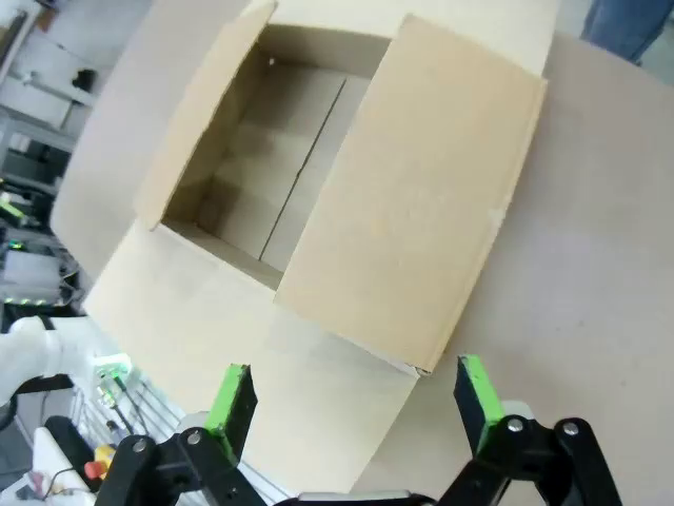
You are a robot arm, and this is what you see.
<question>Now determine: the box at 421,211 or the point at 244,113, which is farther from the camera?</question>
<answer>the point at 244,113</answer>
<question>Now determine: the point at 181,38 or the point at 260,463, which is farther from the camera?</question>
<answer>the point at 181,38</answer>
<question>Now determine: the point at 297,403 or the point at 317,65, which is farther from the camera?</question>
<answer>the point at 317,65</answer>
